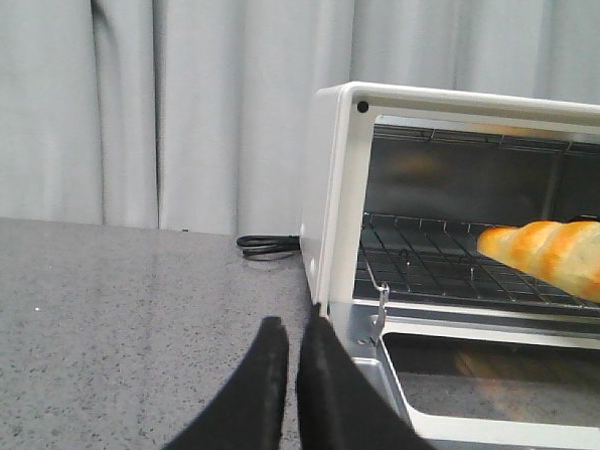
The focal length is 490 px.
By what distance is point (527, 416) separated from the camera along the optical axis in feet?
1.082

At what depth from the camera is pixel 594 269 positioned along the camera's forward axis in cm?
32.6

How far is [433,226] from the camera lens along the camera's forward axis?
588 mm

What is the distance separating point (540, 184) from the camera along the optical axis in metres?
0.573

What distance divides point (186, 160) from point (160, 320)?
0.299m

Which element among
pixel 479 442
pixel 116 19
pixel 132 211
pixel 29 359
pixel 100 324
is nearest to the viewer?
pixel 479 442

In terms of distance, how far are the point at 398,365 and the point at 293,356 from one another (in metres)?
0.293

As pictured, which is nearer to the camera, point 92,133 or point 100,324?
point 100,324

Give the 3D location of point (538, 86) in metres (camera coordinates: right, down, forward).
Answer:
(0.314, -0.184, 0.659)

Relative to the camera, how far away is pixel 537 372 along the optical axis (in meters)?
0.386

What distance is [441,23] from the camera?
0.659 meters

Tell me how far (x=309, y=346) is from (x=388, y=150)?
18.60 inches

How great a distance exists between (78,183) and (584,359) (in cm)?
60.5

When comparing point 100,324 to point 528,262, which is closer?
point 528,262

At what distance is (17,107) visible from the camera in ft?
2.094

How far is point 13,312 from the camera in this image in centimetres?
40.4

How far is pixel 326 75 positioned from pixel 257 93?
0.099 meters

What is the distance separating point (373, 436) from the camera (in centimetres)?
6.9

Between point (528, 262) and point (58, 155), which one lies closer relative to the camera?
point (528, 262)

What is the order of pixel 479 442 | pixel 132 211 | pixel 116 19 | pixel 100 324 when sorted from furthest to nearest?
pixel 132 211 > pixel 116 19 > pixel 100 324 > pixel 479 442

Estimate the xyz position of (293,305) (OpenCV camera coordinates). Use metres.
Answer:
(-0.006, 0.076, 0.471)

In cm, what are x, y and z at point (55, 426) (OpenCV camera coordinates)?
(-13.5, 11.1, 27.9)

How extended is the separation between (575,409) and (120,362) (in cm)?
31.1
